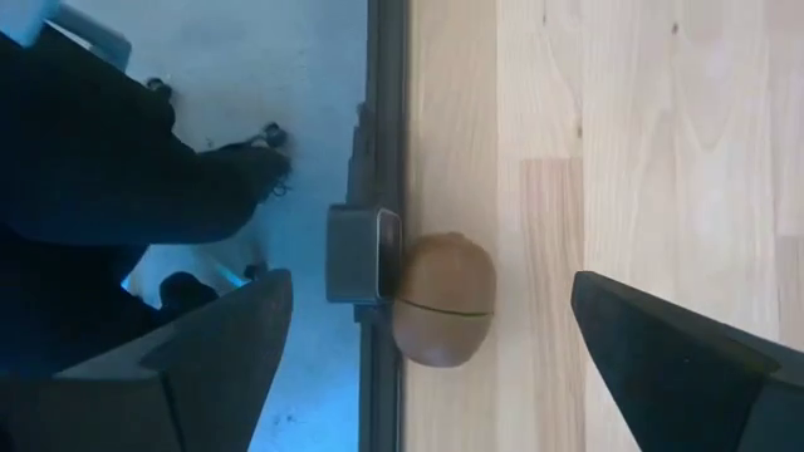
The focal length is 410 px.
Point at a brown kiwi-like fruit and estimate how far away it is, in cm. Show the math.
Position in the image: (447, 284)
Edge pixels: (429, 364), (462, 237)
Span in the image = √((462 − 429)² + (364 − 237)²) = 131 px
Actual span ≈ 6.2 cm
Depth = focal length × actual span / span in the image = 410 × 6.2 / 131 = 19.4 cm
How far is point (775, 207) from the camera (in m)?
0.211
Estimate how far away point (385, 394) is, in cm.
23.4
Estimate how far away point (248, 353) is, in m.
0.079
